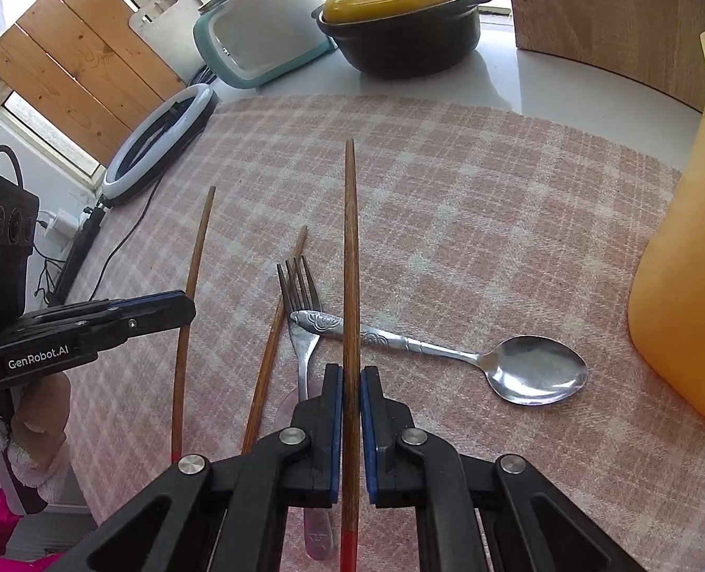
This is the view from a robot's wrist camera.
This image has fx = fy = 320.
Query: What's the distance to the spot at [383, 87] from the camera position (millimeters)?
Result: 271 millimetres
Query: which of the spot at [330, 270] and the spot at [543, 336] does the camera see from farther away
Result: The spot at [330, 270]
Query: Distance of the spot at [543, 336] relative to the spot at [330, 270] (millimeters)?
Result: 131 millimetres
